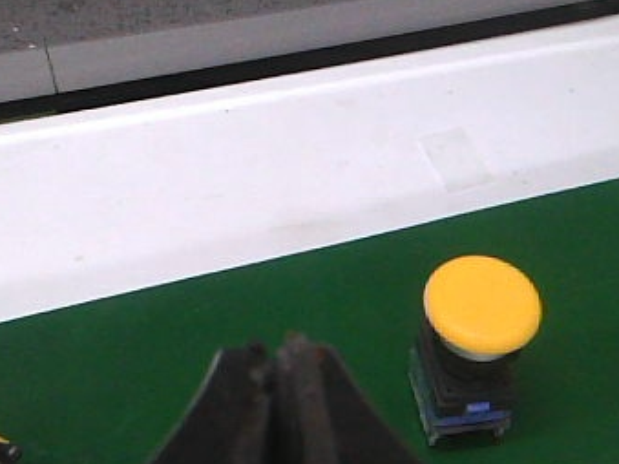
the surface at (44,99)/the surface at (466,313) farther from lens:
the surface at (44,99)
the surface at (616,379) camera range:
36 cm
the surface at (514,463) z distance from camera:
34 cm
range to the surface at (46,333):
37 cm
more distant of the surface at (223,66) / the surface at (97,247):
the surface at (223,66)
